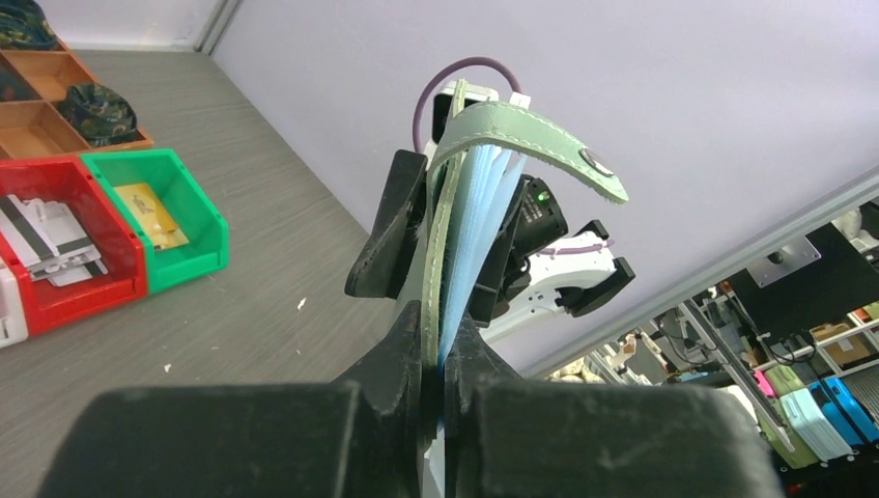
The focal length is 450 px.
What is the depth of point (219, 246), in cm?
62.7
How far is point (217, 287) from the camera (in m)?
0.646
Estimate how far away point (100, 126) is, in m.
0.591
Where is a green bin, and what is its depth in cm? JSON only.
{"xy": [181, 264], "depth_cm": 57.6}
